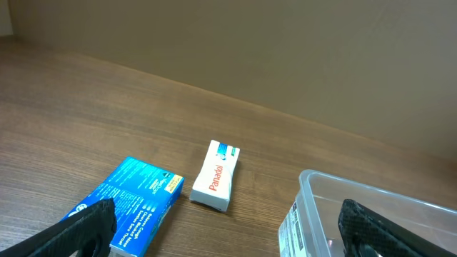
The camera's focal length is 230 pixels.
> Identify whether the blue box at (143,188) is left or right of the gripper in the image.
Left
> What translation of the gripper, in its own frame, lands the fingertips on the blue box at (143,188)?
Left: 3.7 inches; down: 4.0 inches; forward: 5.2 inches
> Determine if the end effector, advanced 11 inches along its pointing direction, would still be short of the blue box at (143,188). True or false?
False
